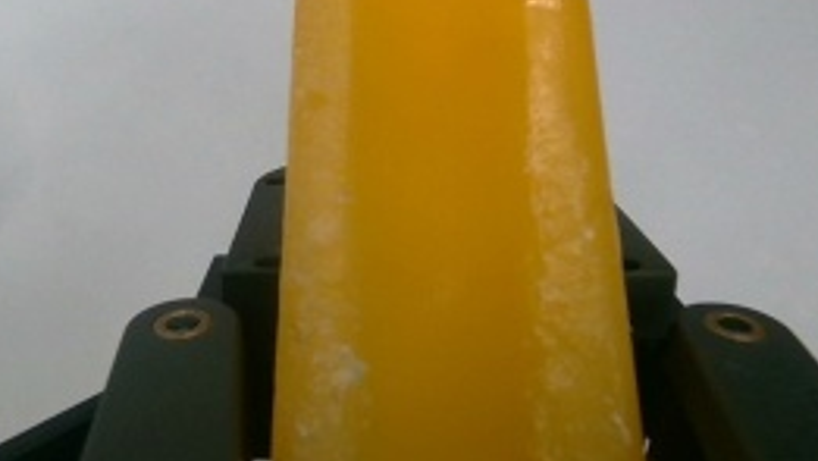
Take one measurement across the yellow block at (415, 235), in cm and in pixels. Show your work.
Real span ≈ 3.7 cm
Edges: (286, 235), (615, 235)
Apparent span = 615 - 286 = 329 px
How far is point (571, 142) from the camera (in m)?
0.079
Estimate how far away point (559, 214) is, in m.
0.076
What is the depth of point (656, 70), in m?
0.260
